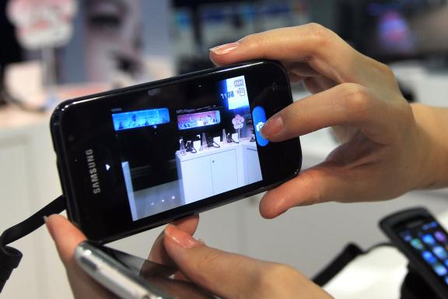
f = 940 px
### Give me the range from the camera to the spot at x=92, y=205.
45.1 cm

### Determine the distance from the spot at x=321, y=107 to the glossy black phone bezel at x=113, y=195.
11.7 cm

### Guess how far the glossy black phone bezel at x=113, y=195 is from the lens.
45.8 cm

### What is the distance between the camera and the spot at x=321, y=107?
49.2 cm

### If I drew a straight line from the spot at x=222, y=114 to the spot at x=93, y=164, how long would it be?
8.0 cm

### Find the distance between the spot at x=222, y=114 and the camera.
49.6 cm

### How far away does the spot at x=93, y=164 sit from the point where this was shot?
45.0 cm

